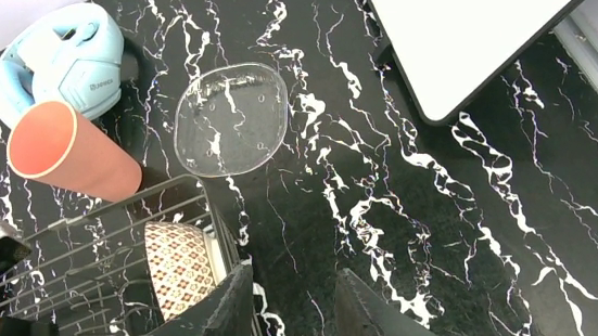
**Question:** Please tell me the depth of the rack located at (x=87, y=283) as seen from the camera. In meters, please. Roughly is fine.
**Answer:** 0.52 m.

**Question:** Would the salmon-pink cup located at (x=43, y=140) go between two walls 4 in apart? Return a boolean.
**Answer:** True

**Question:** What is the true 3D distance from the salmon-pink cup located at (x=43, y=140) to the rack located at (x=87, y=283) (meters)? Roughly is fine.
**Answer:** 0.18 m.

